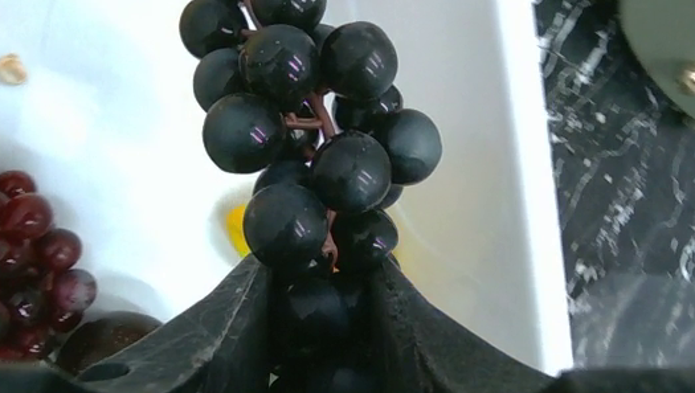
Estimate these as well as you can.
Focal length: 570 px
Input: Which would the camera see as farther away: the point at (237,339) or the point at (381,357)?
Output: The point at (381,357)
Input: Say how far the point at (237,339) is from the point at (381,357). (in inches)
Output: 1.4 inches
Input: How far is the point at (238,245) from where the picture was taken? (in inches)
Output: 12.7 inches
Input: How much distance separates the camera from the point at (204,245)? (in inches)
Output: 12.5 inches
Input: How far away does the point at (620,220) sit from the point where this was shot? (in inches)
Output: 18.2 inches
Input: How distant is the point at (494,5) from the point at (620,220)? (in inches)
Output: 12.2 inches
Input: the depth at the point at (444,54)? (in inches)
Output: 9.7 inches
